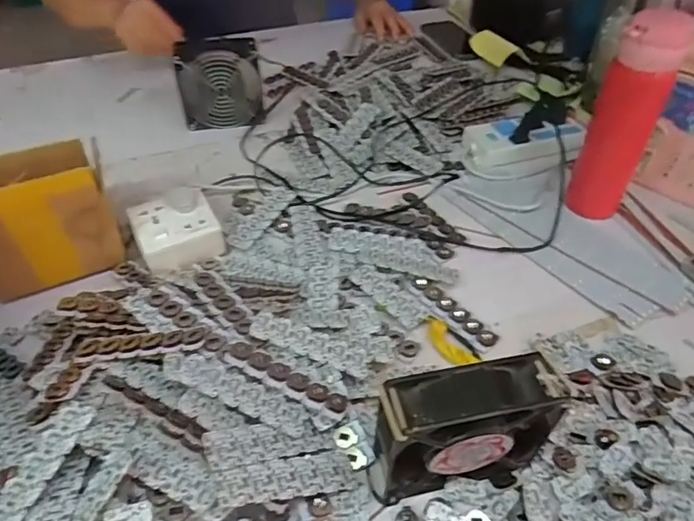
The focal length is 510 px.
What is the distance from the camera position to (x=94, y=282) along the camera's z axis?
0.551 m

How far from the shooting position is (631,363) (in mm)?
470

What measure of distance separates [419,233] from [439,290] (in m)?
0.087

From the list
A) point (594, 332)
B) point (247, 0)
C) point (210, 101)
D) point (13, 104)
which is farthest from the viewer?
point (247, 0)

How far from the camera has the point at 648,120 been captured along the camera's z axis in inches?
21.67

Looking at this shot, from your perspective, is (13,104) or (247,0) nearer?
(13,104)

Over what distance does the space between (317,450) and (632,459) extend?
0.249 metres

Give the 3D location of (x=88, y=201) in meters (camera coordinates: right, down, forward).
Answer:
(-0.259, -0.059, 0.507)

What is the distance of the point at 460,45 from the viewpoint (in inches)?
40.39

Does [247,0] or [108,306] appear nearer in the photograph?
[108,306]

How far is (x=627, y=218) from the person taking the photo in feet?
2.083

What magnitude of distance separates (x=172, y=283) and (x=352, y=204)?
0.239 m

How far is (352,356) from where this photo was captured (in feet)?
1.492

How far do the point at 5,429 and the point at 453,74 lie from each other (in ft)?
2.519

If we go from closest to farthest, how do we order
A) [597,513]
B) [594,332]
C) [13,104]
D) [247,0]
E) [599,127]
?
[597,513] → [594,332] → [599,127] → [13,104] → [247,0]

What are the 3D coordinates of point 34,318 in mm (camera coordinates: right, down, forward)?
(-322, 60, 523)

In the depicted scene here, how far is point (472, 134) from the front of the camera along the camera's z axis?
72.9 cm

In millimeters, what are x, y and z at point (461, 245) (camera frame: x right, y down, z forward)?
(133, -18, 597)

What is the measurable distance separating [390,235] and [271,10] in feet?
2.608

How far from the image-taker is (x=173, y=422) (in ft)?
1.235

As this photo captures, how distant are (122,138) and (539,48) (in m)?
0.744

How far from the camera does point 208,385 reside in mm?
404

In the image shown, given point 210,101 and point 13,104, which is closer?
point 210,101
